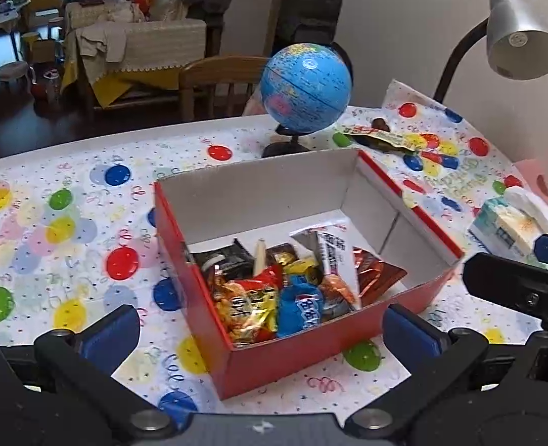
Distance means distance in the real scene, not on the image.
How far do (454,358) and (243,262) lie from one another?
0.356 metres

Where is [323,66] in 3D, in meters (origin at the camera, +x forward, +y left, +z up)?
(0.500, -0.071, 0.219)

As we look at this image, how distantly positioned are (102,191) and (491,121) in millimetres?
896

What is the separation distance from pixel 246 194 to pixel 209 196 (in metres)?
0.050

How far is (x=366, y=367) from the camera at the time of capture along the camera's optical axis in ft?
1.253

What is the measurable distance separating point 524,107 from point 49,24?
13.971 ft

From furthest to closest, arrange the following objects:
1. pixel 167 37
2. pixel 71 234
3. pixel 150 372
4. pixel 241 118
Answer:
pixel 167 37
pixel 241 118
pixel 71 234
pixel 150 372

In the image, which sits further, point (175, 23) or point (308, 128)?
point (175, 23)

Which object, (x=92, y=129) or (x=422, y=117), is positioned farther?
(x=92, y=129)

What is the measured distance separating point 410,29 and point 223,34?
1.406m

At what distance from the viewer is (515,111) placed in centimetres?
76.3

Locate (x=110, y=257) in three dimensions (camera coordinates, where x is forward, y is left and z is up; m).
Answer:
(0.431, 0.199, -0.042)

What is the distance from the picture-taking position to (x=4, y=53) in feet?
8.964

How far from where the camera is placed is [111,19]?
1814 millimetres

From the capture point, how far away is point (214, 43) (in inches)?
78.30

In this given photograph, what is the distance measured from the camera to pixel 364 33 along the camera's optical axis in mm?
1130

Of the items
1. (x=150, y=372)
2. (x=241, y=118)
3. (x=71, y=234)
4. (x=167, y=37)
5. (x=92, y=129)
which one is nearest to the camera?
(x=150, y=372)

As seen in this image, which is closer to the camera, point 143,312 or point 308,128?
point 143,312

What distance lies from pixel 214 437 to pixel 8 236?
502 mm

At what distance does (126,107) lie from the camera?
2.110 m

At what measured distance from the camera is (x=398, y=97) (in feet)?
2.621

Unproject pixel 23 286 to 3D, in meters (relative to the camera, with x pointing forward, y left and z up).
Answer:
(0.371, 0.294, -0.076)

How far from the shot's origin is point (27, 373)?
0.263ft
